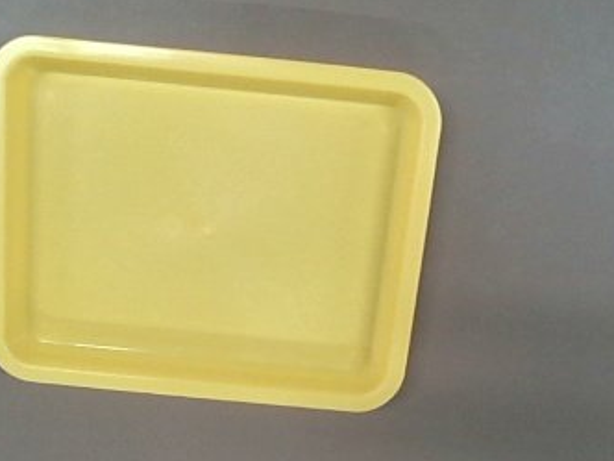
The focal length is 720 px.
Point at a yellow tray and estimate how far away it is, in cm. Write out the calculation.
Location: (208, 217)
Endpoints: (186, 395), (218, 54)
Span in the image = √((218 − 186)² + (395 − 54)²) = 342 px
Actual span ≈ 26.6 cm
Distance from the camera = focal length × actual span ÷ span in the image = 720 × 26.6 ÷ 342 = 56.0 cm
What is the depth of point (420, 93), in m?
0.524
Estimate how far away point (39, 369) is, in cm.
57.7
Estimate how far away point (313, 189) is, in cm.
56.5
